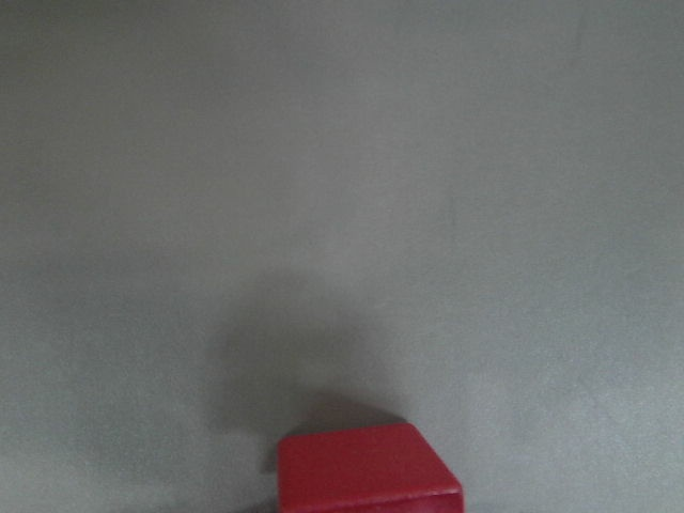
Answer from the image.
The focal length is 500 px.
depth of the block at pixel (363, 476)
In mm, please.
141 mm
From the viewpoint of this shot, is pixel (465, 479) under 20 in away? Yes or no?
yes
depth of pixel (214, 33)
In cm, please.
17 cm
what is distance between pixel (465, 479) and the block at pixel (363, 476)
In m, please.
0.06 m
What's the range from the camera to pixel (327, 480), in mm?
139 mm
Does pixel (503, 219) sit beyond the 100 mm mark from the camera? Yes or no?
yes
